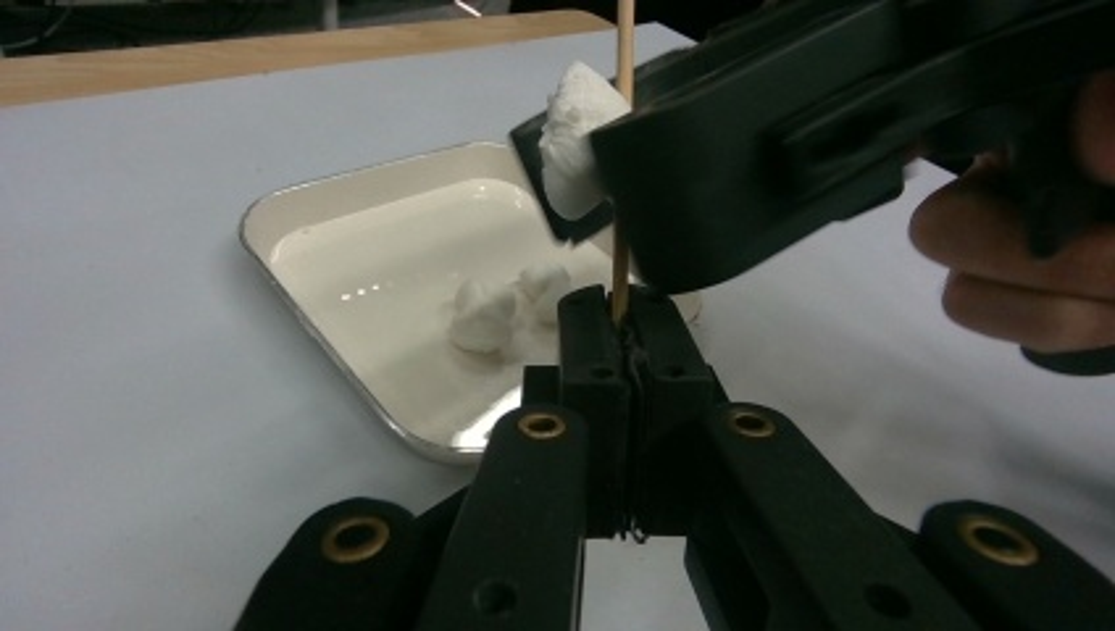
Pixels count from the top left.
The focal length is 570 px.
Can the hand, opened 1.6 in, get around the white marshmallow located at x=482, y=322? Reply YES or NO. YES.
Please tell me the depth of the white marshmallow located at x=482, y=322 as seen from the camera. 0.215 m.
